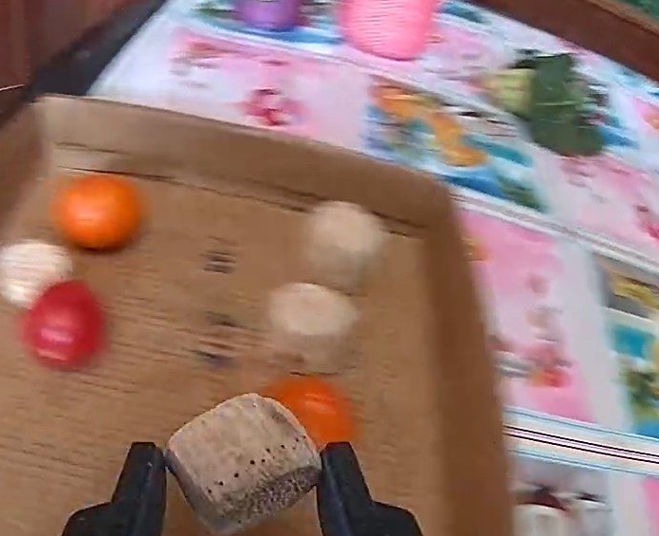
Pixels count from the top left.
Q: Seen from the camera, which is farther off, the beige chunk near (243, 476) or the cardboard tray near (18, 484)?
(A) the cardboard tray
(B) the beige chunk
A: (A) the cardboard tray
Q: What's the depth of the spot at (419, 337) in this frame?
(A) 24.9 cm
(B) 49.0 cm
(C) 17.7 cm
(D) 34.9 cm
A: (A) 24.9 cm
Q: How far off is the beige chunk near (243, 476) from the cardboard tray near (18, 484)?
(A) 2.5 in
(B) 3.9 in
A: (B) 3.9 in
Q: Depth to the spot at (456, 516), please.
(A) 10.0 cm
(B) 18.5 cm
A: (B) 18.5 cm
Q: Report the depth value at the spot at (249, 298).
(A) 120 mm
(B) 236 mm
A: (B) 236 mm
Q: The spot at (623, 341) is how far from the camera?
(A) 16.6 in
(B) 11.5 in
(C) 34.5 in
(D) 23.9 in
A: (B) 11.5 in
